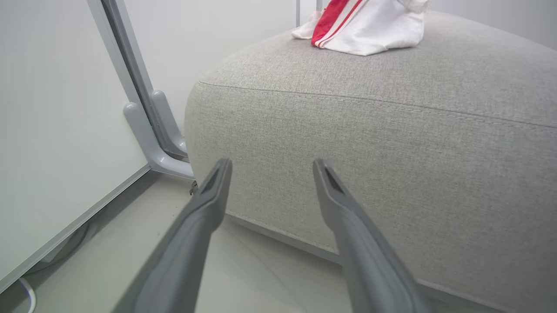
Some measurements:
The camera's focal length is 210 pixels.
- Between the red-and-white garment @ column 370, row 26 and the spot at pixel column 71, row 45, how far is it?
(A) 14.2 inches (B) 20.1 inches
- B
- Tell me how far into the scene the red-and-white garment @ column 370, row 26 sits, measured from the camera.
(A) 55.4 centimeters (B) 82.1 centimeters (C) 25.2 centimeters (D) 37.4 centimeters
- C
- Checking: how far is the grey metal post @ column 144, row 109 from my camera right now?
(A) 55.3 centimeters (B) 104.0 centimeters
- A
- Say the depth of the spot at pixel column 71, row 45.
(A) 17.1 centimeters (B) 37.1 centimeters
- B
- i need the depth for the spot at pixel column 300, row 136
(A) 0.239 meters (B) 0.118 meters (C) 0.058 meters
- A
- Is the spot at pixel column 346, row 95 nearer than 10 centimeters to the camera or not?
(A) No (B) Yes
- A
